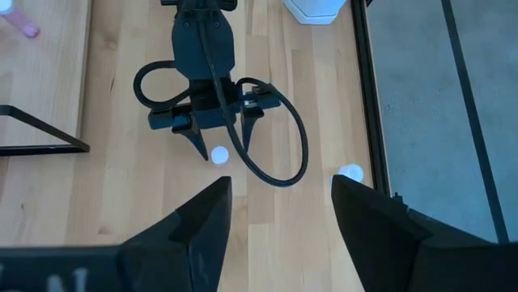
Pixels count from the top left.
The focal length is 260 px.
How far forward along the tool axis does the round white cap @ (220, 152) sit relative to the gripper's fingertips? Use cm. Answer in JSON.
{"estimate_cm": 28.0}
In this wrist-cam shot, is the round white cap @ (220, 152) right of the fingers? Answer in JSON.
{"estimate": false}
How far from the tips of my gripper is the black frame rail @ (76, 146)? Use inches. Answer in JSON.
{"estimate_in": 16.0}
